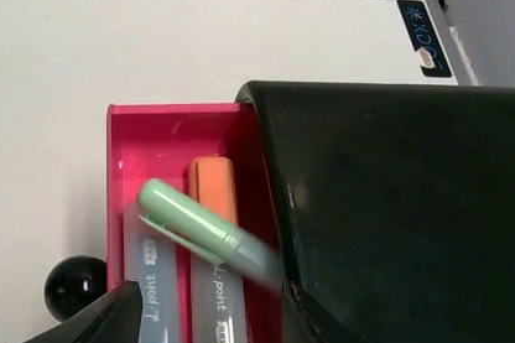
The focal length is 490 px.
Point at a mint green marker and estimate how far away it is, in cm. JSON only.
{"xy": [199, 229], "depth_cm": 19.7}
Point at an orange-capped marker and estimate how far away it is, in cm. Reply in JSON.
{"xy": [219, 308], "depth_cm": 20.7}
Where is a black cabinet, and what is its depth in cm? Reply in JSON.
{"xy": [428, 234], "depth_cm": 19.6}
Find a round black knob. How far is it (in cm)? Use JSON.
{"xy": [76, 286], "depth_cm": 19.0}
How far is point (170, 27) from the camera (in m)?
0.46
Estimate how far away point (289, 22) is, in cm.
49.7
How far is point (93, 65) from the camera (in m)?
0.43
